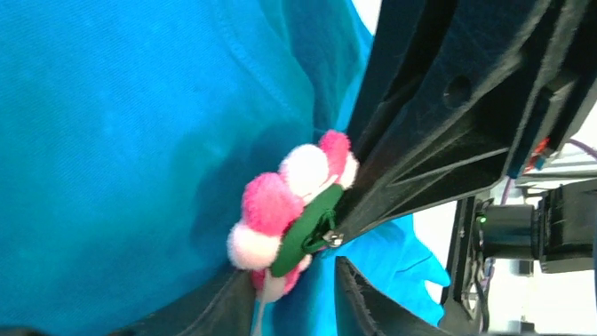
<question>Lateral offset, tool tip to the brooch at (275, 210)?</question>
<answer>0.4 cm to the left</answer>
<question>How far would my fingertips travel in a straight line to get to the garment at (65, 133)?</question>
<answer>8.6 cm</answer>
